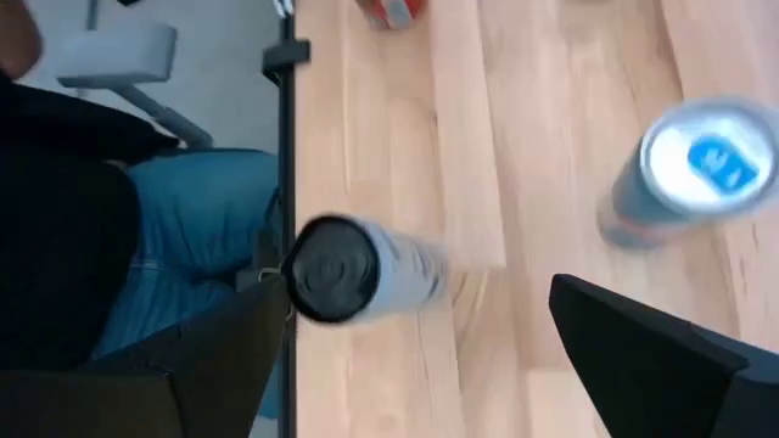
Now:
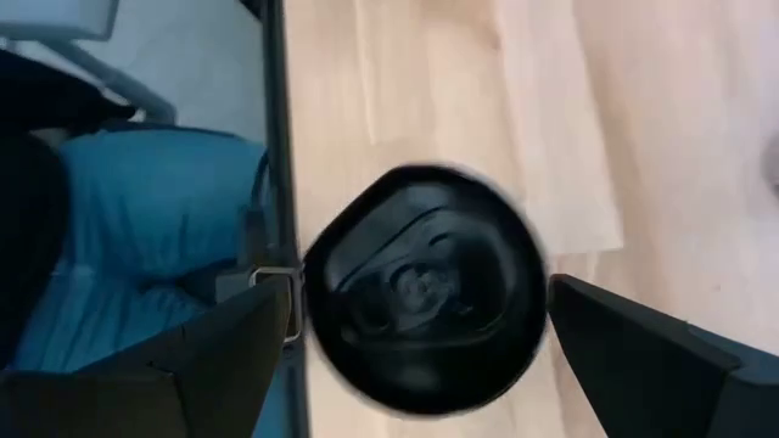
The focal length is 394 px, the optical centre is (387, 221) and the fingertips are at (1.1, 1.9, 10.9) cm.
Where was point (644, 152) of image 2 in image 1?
[523, 201]
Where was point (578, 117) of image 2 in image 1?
[483, 173]
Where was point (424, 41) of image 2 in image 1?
[387, 114]
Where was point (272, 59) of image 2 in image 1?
[284, 122]
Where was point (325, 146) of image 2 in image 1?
[317, 185]
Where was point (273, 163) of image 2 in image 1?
[281, 194]
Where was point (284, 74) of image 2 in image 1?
[292, 133]
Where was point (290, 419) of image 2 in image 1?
[284, 373]
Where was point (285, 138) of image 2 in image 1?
[291, 177]
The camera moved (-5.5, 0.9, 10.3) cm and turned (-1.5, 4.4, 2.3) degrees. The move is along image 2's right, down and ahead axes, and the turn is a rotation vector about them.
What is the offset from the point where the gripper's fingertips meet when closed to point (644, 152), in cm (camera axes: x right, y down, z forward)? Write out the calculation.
Match in image 1: (523, 201)
Lens distortion: small
With the camera's turn undone = (523, 201) rotated by (1.5, -4.4, -2.3) degrees = (489, 186)
Shift in x = 489 − 644 = -155 px
Pixels from centre = 489 − 387 = 102 px
Depth = (focal length × move right − pixels from centre × move ahead) ÷ shift = (394 × (-5.5) − 102 × 10.3) ÷ (-155) = (-2167 − 1050.6) ÷ (-155) = -3217.6 ÷ (-155) = 20.8 cm
Right of the camera = (x − centre x) × depth ÷ focal length = (644 − 387) × 20.8 ÷ 394 = 13.6 cm
Down from the camera = (y − centre y) × depth ÷ focal length = (152 − 221) × 20.8 ÷ 394 = -3.6 cm
Offset = (right, down, depth) − fingertips = (13.6, -3.6, 20.8) − (1.1, 1.9, 10.9) = (12.5, -5.5, 9.9) cm
Between the fingers? no
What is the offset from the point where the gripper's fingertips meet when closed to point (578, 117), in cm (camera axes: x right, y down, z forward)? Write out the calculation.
Match in image 1: (483, 173)
Lens distortion: small
With the camera's turn undone = (483, 173) rotated by (1.5, -4.4, -2.3) degrees = (450, 160)
Shift in x = 450 − 578 = -128 px
Pixels from centre = 450 − 387 = 63 px
Depth = (focal length × move right − pixels from centre × move ahead) ÷ shift = (394 × (-5.5) − 63 × 10.3) ÷ (-128) = (-2167 − 648.9) ÷ (-128) = -2815.9 ÷ (-128) = 22.0 cm
Right of the camera ≈ 10.8 cm
Down from the camera ≈ -5.9 cm
Offset = (right, down, depth) − fingertips = (10.8, -5.9, 22.0) − (1.1, 1.9, 10.9) = (9.7, -7.8, 11.1) cm
Between the fingers? no
